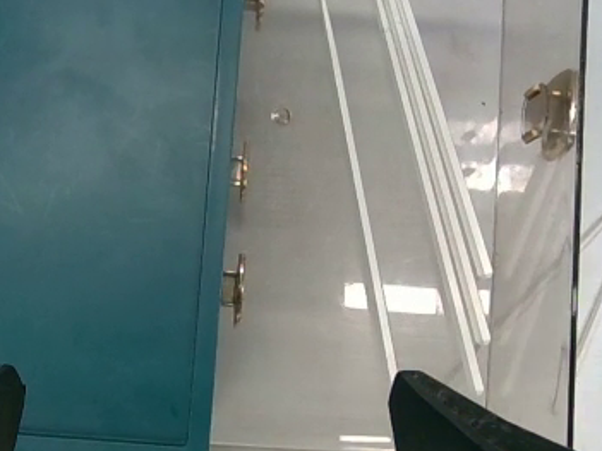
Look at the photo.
Q1. Give me the depth of the point at (463, 192). (in cm)
A1. 51.0 cm, roughly.

Q2. How far is the point at (249, 390) located from the point at (463, 192)? (in cm)
A2. That's roughly 21.2 cm.

Q3. The point at (86, 340) or the point at (373, 93), which one's closer?
A3. The point at (86, 340) is nearer.

Q4. what is distance of the point at (328, 311) to the camera
(in cm)
A4. About 48.3 cm from the camera.

Q5. How long would a straight line from the point at (508, 95) to the point at (470, 309) be? (in cm)
A5. approx 16.2 cm

Q6. Quick sanity check: the point at (249, 390) more than 100 cm out from the camera? Write 1 for yes and 0 for no.
A6. 0

Q7. What's the range from the camera to the point at (508, 95)? (in cm)
A7. The depth is 52.7 cm.

Q8. Is the gap between the camera and the point at (470, 309) smaller than 30 cm? Write 1 for yes and 0 for no.
A8. 0

